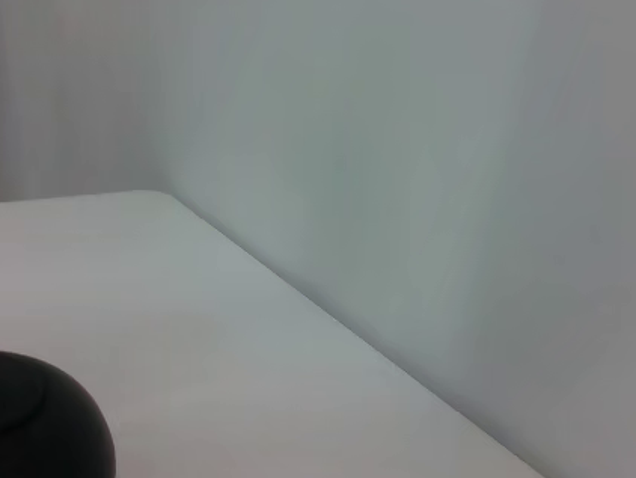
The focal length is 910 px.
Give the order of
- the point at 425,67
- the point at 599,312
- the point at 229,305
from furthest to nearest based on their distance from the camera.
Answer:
the point at 229,305 → the point at 425,67 → the point at 599,312

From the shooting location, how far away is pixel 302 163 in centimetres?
66.8

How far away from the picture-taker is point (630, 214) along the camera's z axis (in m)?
0.44

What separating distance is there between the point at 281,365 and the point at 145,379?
0.282 feet

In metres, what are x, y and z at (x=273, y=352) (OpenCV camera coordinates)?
(-0.029, 0.075, 0.606)

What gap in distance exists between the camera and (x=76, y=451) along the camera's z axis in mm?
375

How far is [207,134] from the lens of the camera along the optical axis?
78.7 cm

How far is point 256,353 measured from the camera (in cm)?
60.2

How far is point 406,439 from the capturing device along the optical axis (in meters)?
0.53

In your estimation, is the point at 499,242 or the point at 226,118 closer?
the point at 499,242

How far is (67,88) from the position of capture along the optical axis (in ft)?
3.46

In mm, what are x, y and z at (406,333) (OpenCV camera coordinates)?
(57, 62, 596)

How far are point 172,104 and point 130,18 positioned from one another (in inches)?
4.36

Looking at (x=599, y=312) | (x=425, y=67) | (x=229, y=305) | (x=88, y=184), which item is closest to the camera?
(x=599, y=312)

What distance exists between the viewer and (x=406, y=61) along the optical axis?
554mm

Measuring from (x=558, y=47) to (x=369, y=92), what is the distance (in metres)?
0.16

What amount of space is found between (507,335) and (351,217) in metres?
0.15

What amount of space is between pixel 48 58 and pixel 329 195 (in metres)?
0.58

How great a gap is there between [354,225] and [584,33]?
0.23 m

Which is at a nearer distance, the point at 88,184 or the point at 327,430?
the point at 327,430

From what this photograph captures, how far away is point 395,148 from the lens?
576mm

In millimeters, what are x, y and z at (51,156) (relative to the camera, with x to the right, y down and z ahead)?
(-330, -103, 1137)
